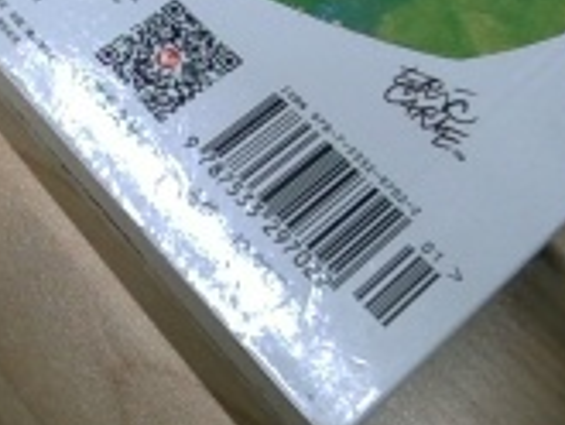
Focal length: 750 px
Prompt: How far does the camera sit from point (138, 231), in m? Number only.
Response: 0.096

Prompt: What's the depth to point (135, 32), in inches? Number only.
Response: 4.1

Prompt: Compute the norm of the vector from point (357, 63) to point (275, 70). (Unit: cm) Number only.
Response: 1.2

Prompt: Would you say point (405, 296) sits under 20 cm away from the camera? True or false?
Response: True.

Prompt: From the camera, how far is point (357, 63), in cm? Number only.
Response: 10.5

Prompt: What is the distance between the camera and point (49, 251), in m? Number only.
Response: 0.101

